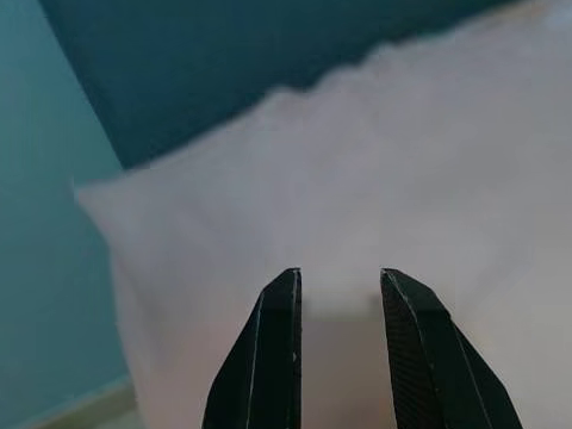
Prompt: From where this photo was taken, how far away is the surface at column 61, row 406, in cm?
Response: I'd say 80.7 centimetres.

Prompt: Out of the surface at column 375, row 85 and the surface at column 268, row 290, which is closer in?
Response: It looks like the surface at column 268, row 290 is nearer.

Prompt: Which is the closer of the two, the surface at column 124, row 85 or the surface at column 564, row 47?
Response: Looks like the surface at column 564, row 47.

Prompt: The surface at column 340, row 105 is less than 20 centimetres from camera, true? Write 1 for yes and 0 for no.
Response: 0

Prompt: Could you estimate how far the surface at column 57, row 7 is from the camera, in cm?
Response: Close to 35.9 centimetres.

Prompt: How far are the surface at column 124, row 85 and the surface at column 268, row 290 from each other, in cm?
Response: Around 35.0 centimetres.

